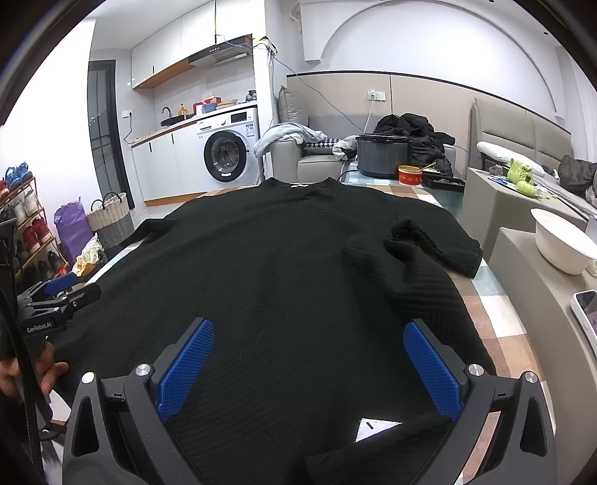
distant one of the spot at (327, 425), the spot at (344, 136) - The spot at (344, 136).
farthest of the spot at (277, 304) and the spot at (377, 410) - The spot at (277, 304).
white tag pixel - (373, 427)
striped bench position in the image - Not in this picture.
